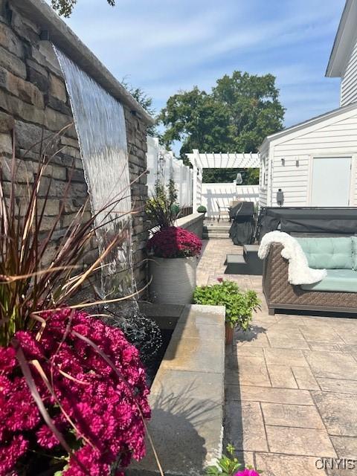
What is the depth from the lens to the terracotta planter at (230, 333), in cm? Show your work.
Edge pixels: (229, 322), (229, 344)
Real size across the view ≈ 20.8 cm
Apparent size = 344 − 322 = 22 px
Focal length ≈ 340 px
Distance = focal length × real size / apparent size = 340 × 20.8 / 22 = 321.5 cm
